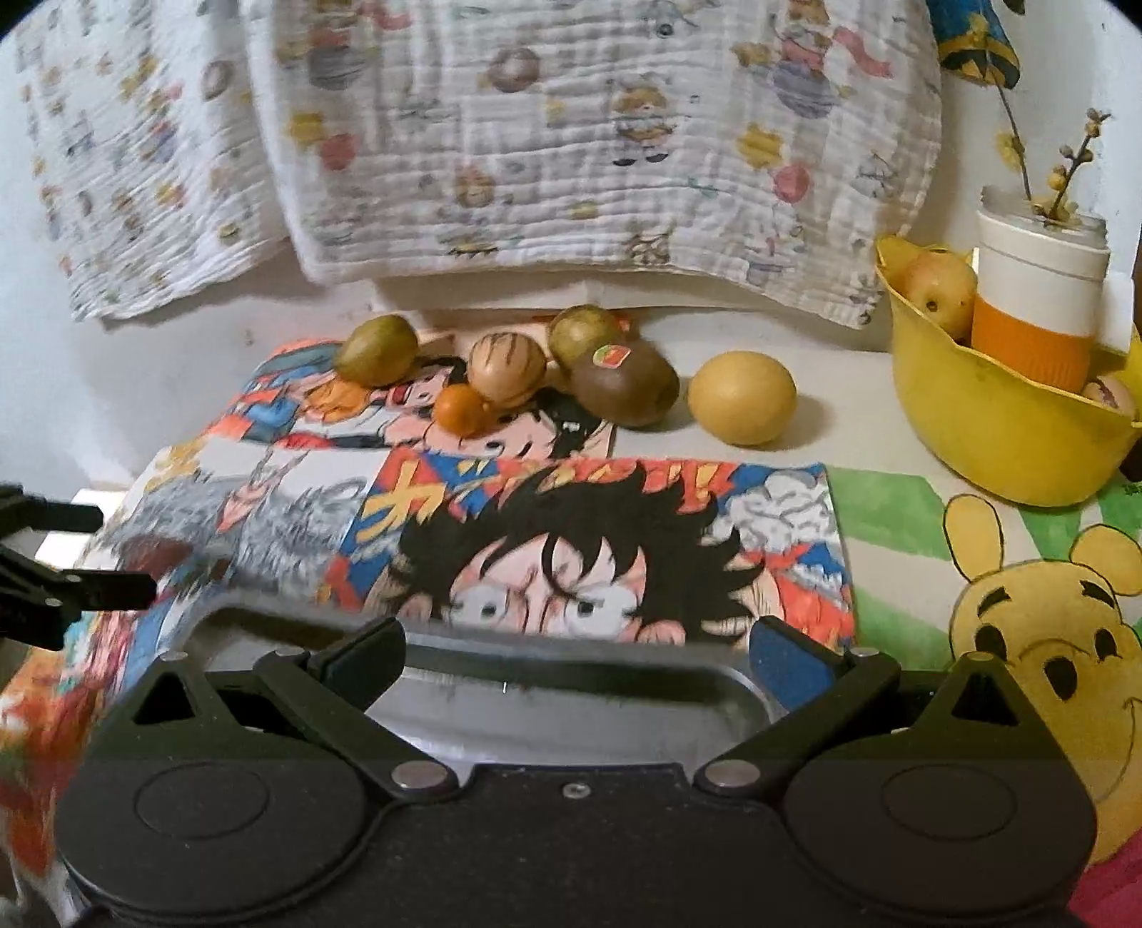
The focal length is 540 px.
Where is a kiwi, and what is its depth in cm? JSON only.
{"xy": [627, 382], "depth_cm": 30.3}
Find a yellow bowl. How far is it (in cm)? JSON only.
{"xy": [1000, 443], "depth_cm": 20.9}
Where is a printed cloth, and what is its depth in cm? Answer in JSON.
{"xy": [572, 143], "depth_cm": 29.6}
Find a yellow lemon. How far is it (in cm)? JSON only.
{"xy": [743, 398], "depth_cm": 27.8}
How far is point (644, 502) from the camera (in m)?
0.279
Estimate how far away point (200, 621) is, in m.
0.235
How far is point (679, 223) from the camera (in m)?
0.318
